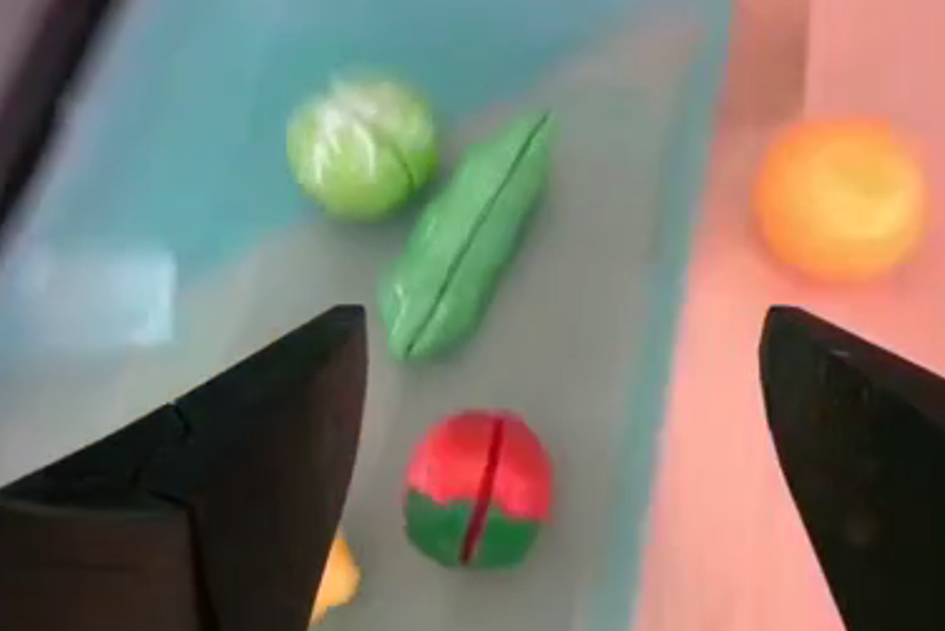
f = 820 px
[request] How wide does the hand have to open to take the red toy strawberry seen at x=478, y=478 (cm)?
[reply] Around 4.0 centimeters
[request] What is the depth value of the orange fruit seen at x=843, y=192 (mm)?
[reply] Around 252 millimeters
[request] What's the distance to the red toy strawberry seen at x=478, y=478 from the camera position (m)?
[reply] Around 0.225 meters
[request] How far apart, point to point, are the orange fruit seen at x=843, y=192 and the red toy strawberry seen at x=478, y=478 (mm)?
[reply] Around 140 millimeters
